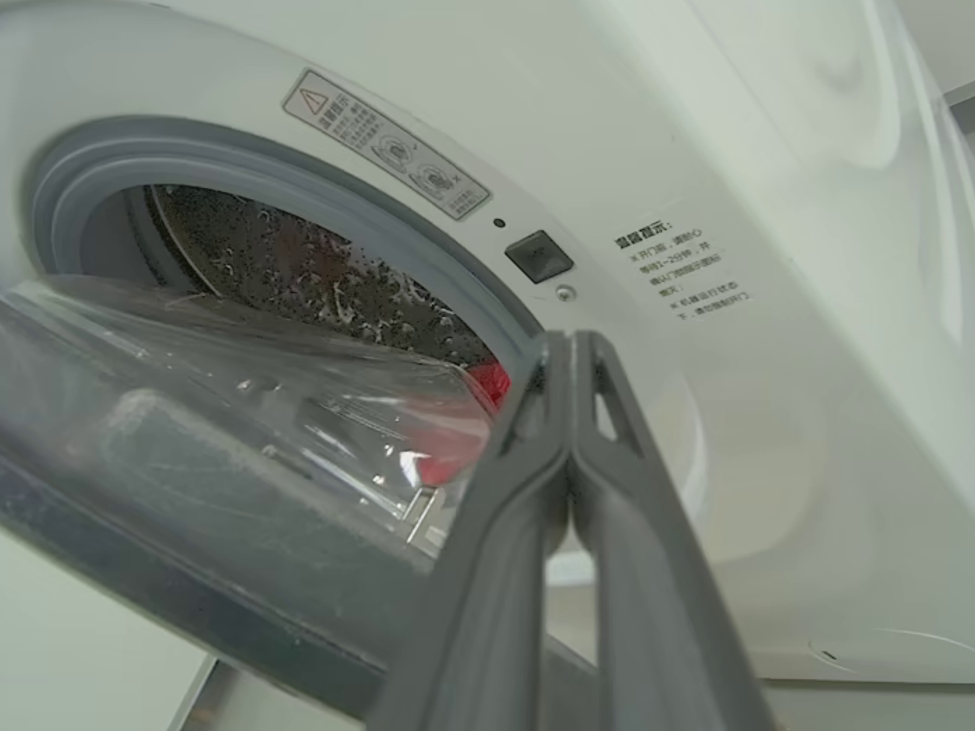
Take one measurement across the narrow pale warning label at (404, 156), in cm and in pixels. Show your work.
True span ≈ 7.1 cm
Edges: (295, 87), (480, 204)
Span in the image = √((480 - 295)² + (204 - 87)²) = 219 px
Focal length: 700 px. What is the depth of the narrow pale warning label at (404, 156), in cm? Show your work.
Distance = focal length · true span / span in the image = 700 · 7.1 / 219 = 22.7 cm
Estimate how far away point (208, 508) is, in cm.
15.5
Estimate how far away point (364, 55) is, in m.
0.20
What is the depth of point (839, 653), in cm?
44.4
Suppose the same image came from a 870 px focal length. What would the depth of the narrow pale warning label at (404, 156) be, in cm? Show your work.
Distance = focal length · true span / span in the image = 870 · 7.1 / 219 = 28.2 cm
